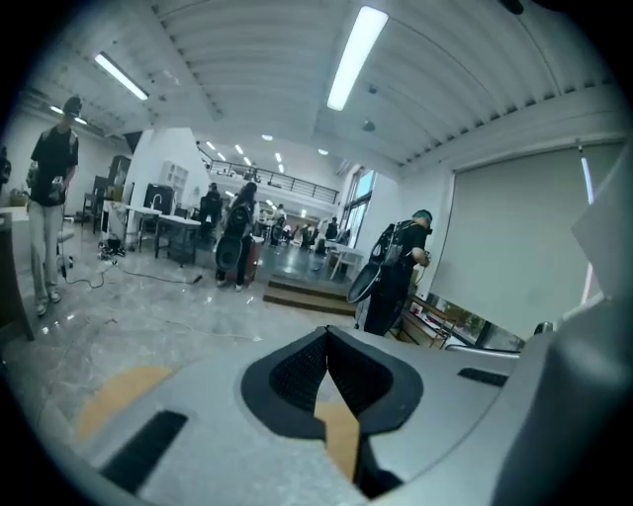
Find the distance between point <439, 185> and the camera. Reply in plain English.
1.71 m.
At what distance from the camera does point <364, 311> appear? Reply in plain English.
About 2.05 m from the camera.
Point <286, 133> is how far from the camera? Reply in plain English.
I'd estimate 2.18 m.
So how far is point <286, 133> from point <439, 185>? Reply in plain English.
They're about 2.60 m apart.
